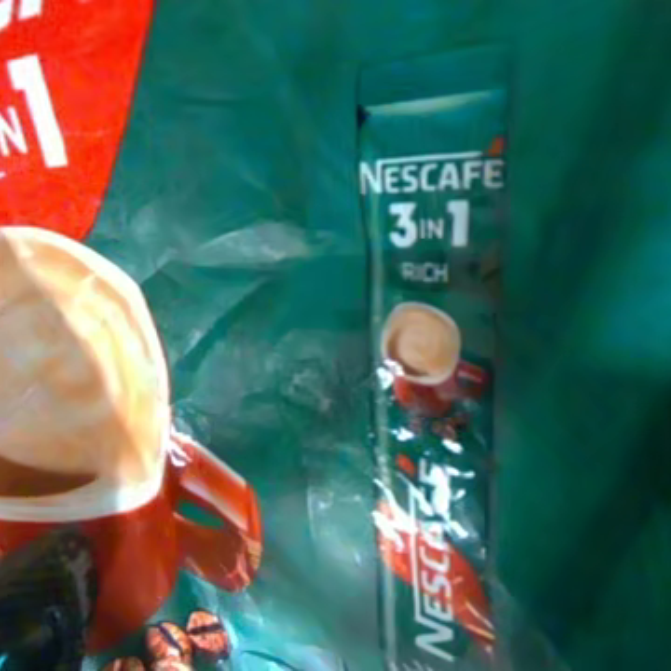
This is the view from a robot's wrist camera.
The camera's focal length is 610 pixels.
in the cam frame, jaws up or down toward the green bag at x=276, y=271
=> Direction: up.
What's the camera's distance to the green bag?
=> It's about 7.3 cm away.
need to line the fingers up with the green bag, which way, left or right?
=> Left, I think.
